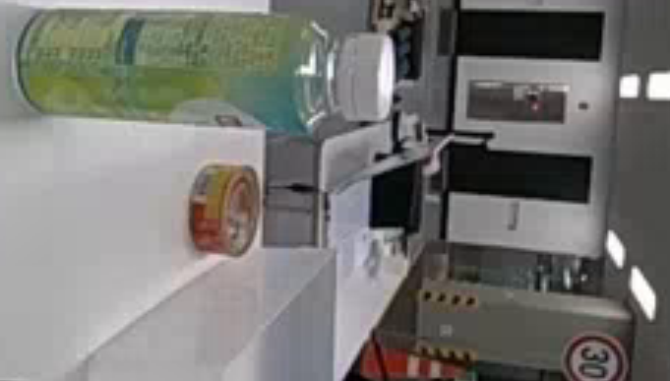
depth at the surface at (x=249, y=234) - 0.554 m
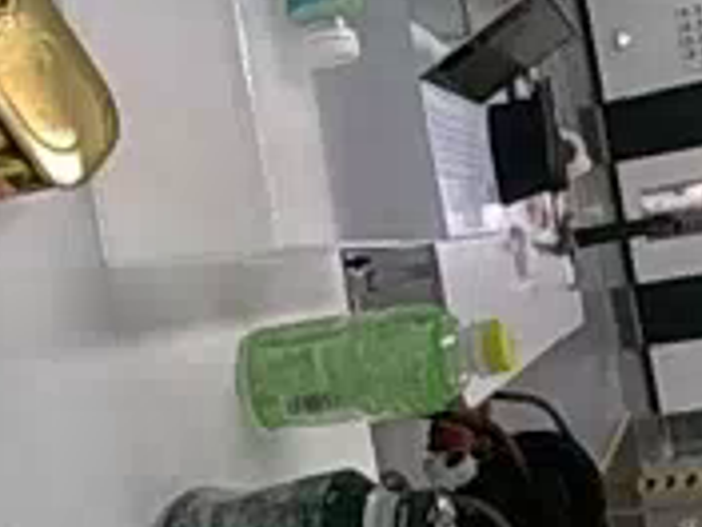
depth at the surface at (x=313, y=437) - 0.578 m
